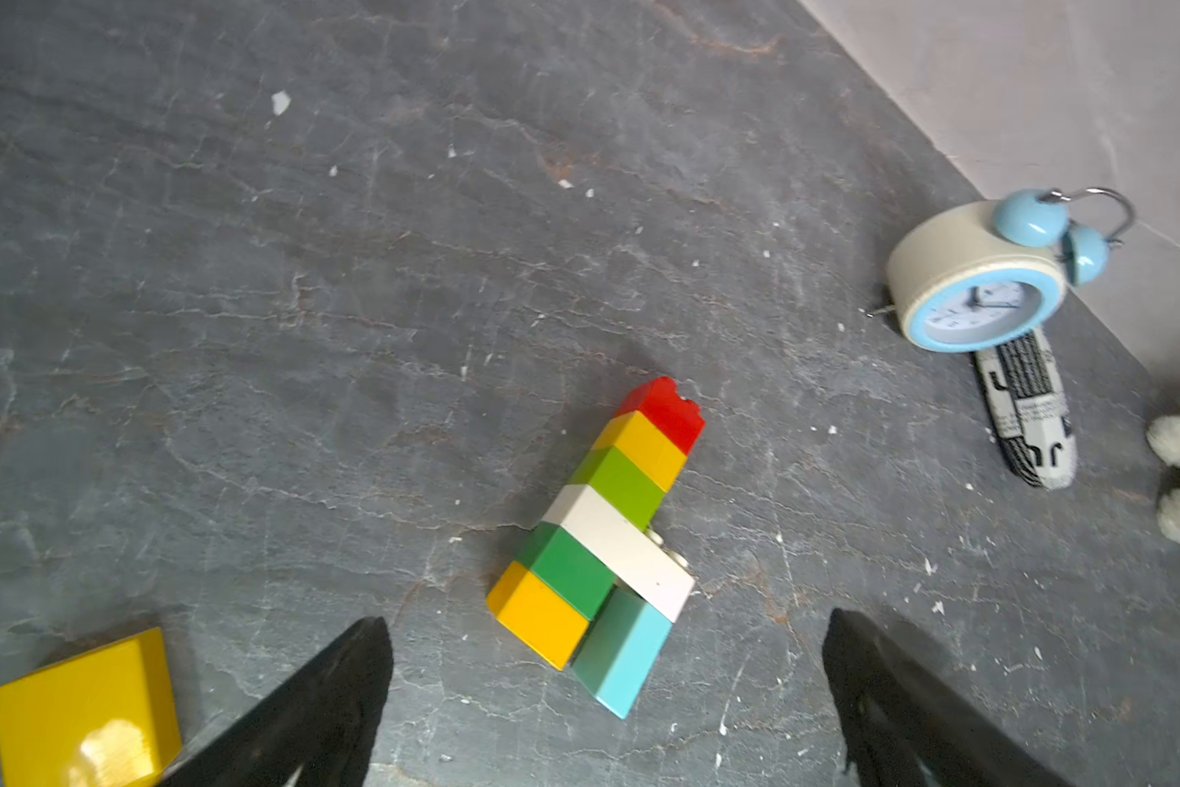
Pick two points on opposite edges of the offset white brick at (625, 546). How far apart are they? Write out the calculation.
True size ≈ 1.9 cm
Opposite edges: (608, 568), (638, 530)
Size in pixels = √((638 − 608)² + (568 − 530)²) = 48 px
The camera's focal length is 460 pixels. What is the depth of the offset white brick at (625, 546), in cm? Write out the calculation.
Depth = focal length × true size / size in pixels = 460 × 1.9 / 48 = 18.2 cm
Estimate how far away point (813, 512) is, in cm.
27.4
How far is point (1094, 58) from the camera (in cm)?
34.3
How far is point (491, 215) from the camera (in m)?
0.228
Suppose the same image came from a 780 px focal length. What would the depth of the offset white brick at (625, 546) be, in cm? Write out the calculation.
Depth = focal length × true size / size in pixels = 780 × 1.9 / 48 = 30.9 cm
